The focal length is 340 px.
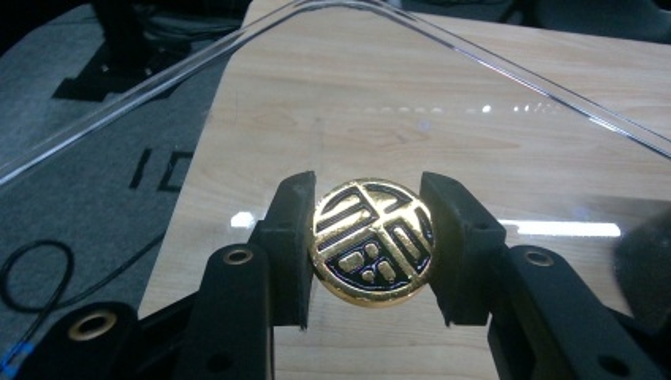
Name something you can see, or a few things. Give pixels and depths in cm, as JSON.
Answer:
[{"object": "gold knob", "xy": [372, 238], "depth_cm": 8.8}]

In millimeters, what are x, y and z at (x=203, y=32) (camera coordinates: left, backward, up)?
(508, -1312, 607)

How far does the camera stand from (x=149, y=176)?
938 millimetres

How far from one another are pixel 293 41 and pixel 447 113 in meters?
0.15

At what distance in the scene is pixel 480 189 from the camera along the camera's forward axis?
236 mm

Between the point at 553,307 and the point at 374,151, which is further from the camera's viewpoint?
the point at 374,151

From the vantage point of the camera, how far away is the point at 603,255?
0.21 meters

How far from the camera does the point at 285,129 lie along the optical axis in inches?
9.84

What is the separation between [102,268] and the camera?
78.0 cm

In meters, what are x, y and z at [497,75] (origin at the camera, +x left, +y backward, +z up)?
(-0.153, -0.323, 0.109)

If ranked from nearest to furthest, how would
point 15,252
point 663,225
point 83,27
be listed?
point 663,225 < point 15,252 < point 83,27

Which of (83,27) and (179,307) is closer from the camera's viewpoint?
(179,307)

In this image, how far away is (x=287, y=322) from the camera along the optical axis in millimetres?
80

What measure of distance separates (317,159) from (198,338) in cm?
19.0

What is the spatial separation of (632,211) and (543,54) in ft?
0.64

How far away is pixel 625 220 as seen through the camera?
23.3 centimetres

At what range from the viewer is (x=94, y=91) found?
1.11 meters

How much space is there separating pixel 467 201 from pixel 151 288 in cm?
16.0
